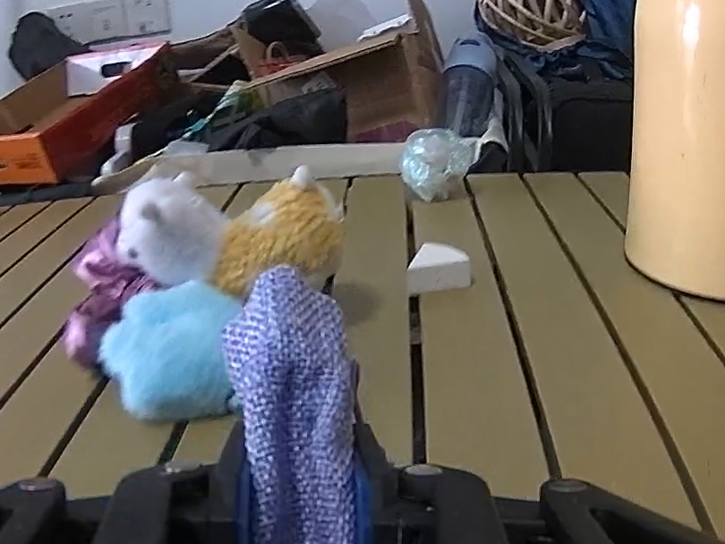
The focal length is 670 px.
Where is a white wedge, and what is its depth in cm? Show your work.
Pixel: (439, 268)
Endpoints: (405, 273), (470, 261)
Size in the image = √((470 − 405)² + (273 − 261)²) = 66 px
Actual size ≈ 4.5 cm
Distance from the camera = focal length × actual size ÷ size in the image = 670 × 4.5 ÷ 66 = 45.7 cm
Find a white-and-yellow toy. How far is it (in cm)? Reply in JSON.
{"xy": [233, 232], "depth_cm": 39.9}
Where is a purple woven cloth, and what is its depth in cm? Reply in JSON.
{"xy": [297, 399], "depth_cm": 12.1}
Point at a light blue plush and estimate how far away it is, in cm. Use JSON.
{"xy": [171, 350], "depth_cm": 32.9}
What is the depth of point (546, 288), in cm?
43.0
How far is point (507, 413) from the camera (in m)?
0.31
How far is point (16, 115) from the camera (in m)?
0.99
